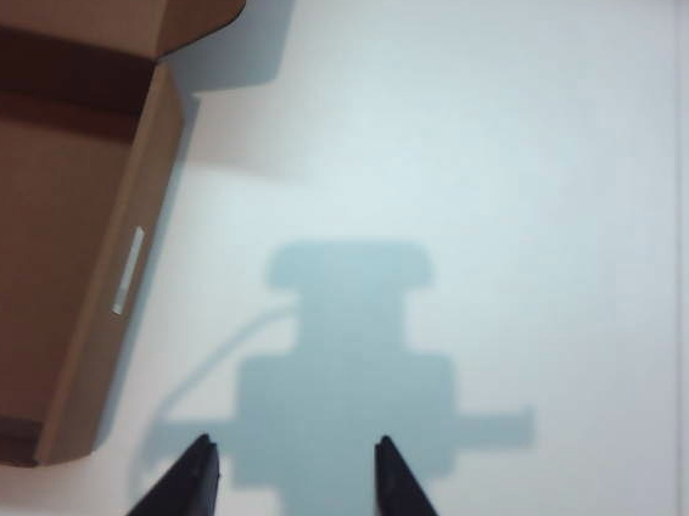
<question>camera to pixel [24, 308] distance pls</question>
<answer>Roughly 0.294 m.</answer>
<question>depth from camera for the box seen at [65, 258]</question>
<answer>Roughly 0.302 m.</answer>
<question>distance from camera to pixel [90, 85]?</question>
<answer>Roughly 0.300 m.</answer>
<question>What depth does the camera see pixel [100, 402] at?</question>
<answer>Roughly 0.276 m.</answer>
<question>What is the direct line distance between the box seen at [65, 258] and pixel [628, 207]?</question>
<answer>Roughly 0.332 m.</answer>
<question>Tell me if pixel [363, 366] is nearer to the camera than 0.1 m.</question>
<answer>Nope.</answer>
